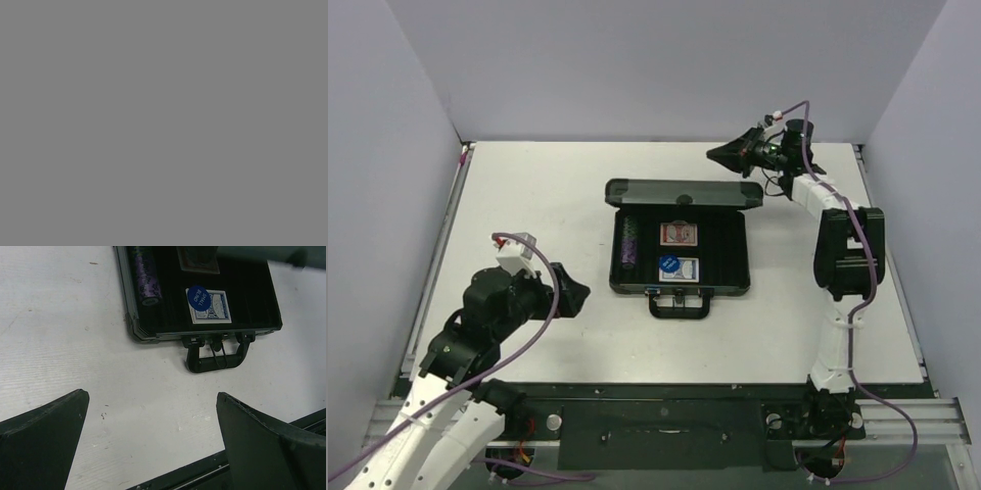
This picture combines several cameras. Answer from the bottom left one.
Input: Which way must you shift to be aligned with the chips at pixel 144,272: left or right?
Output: left
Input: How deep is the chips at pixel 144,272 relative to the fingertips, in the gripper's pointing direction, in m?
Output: about 0.246 meters
